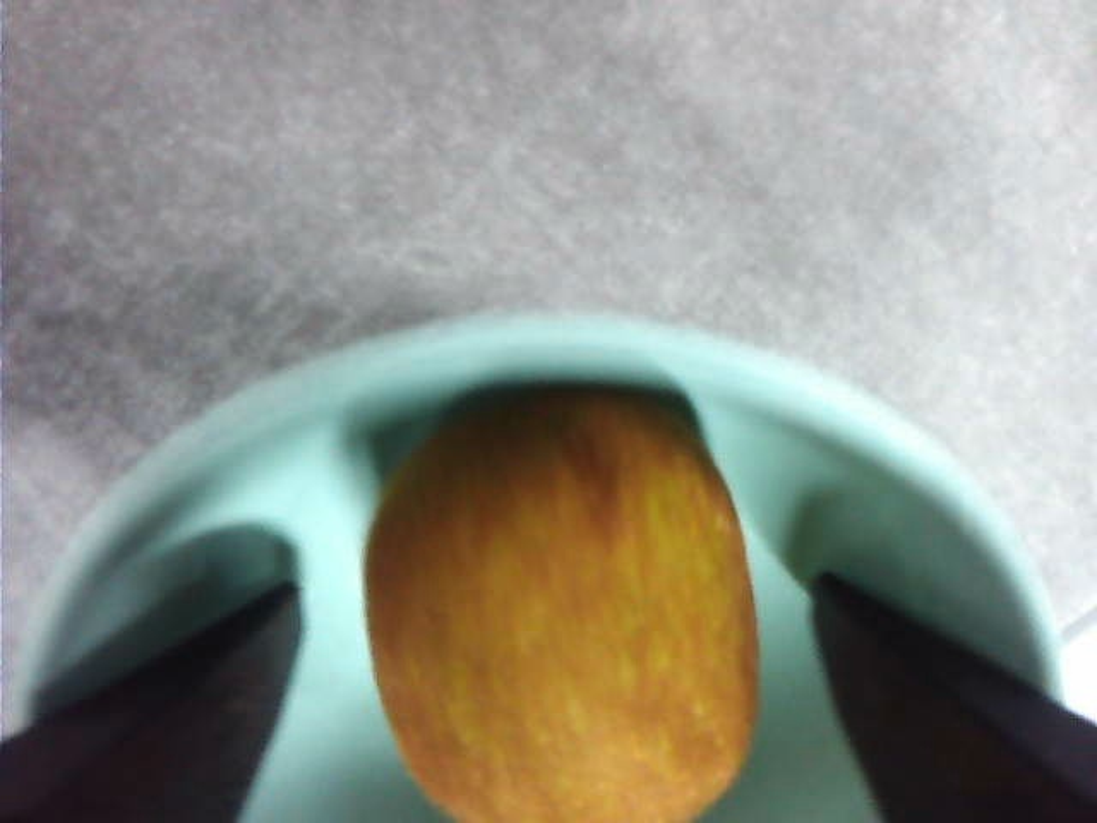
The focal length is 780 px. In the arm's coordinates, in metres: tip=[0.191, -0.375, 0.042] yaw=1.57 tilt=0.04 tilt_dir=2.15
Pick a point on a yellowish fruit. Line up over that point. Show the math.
Yellowish fruit: at (564, 604)
Going straight down, the gripper lands at: (567, 599)
Offset right in the image ≈ -0.001 m
Offset up in the image ≈ 0.017 m
Image right, in the arm's axes = (cos(yaw), sin(yaw)) = (cos(1.57), sin(1.57)) = (0.001, 1.000)
Image up, in the arm's axes = (-sin(yaw), cos(yaw)) = (-1.000, 0.001)
Move = offset right × image right + offset up × image up = -0.001 × (0.001, 1.000) + 0.017 × (-1.000, 0.001) = (-0.017, -0.001) m
Goal = tip + move = (0.191, -0.375) + (-0.017, -0.001) = (0.174, -0.376) m
Distance to move = √((-0.017)² + (-0.001)²) = 0.017 m
Lined up to begin with (within 0.02 m)? 0.017 < 0.02, so yes
